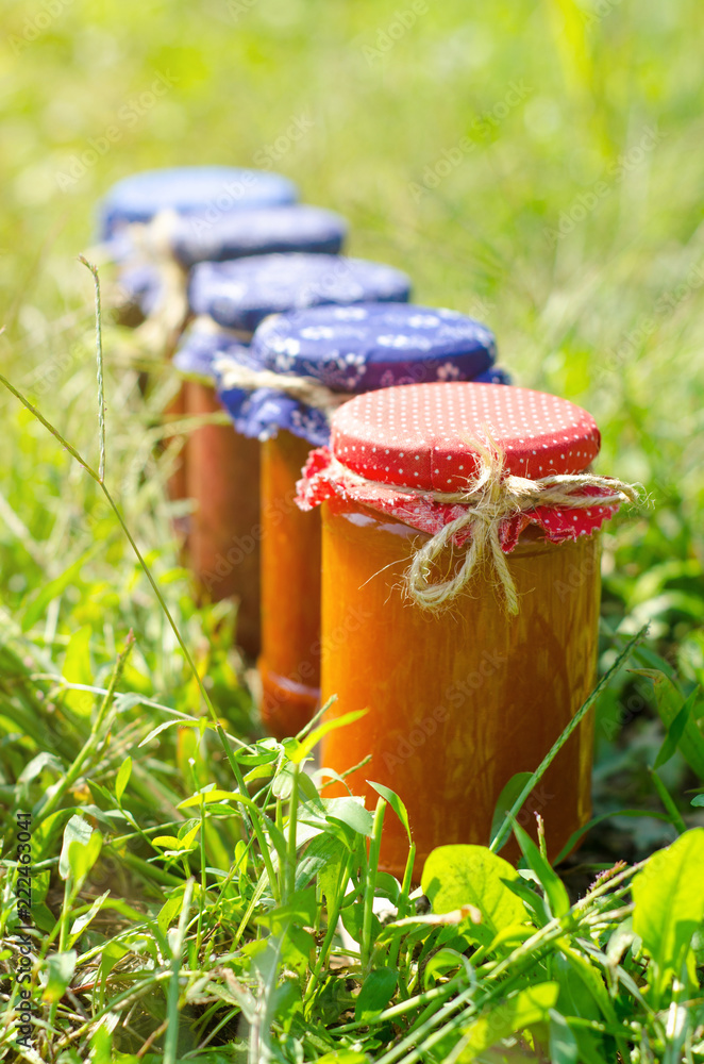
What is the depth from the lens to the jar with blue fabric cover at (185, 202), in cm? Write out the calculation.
Edge pixels: (117, 314), (291, 182)
Physical span parallel to the image plane ≈ 9.2 cm
Apparent span = sqrt((291 - 117)^2 + (314 - 182)^2) = 218 px
Focal length ≈ 2530 px
Depth = focal length * physical span / apparent span = 2530 * 9.2 / 218 = 106.8 cm
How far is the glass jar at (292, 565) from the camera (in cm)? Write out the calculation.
Edge pixels: (290, 433), (288, 736)
Physical span parallel to the image plane ≈ 10.4 cm
Apparent span = sqrt((290 - 288)^2 + (736 - 433)^2) = 303 px
Depth = focal length * physical span / apparent span = 2530 * 10.4 / 303 = 86.8 cm
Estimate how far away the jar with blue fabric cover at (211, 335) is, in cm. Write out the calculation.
Edge pixels: (215, 214), (235, 570)
Physical span parallel to the image plane ≈ 14.0 cm
Apparent span = sqrt((235 - 215)^2 + (570 - 214)^2) = 357 px
Depth = focal length * physical span / apparent span = 2530 * 14.0 / 357 = 99.2 cm
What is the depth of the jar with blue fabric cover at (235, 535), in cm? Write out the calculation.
Edge pixels: (396, 270), (237, 642)
Physical span parallel to the image plane ≈ 15.0 cm
Apparent span = sqrt((396 - 237)^2 + (642 - 270)^2) = 405 px
Depth = focal length * physical span / apparent span = 2530 * 15.0 / 405 = 93.7 cm
